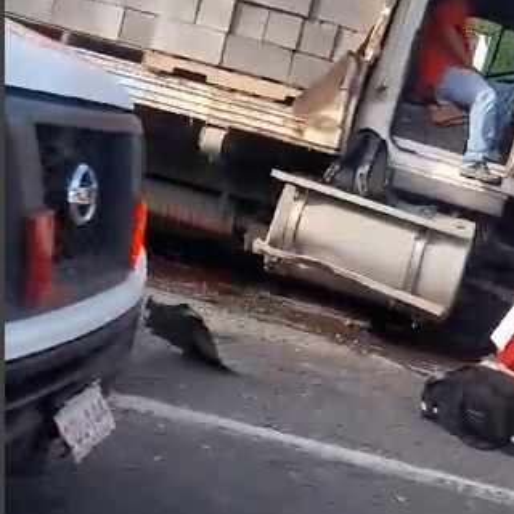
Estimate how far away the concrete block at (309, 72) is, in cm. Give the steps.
Endpoints: (291, 61), (326, 70)
Real size ≈ 18.3 cm
Apparent size = √((326 - 291)² + (70 - 61)²) = 36 px
Focal length ≈ 1460 px
Distance = focal length · real size / apparent size = 1460 · 18.3 / 36 = 742.2 cm
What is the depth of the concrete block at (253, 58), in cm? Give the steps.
Endpoints: (224, 49), (290, 66)
Real size ≈ 34.5 cm
Apparent size = √((290 - 224)² + (66 - 49)²) = 68 px
Distance = focal length · real size / apparent size = 1460 · 34.5 / 68 = 740.7 cm
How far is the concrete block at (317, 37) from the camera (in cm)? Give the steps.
Endpoints: (300, 36), (334, 43)
Real size ≈ 17.3 cm
Apparent size = √((334 - 300)² + (43 - 36)²) = 35 px
Distance = focal length · real size / apparent size = 1460 · 17.3 / 35 = 721.7 cm
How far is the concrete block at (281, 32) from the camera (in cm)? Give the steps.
Endpoints: (266, 25), (300, 34)
Real size ≈ 17.7 cm
Apparent size = √((300 - 266)² + (34 - 25)²) = 35 px
Distance = focal length · real size / apparent size = 1460 · 17.7 / 35 = 738.3 cm
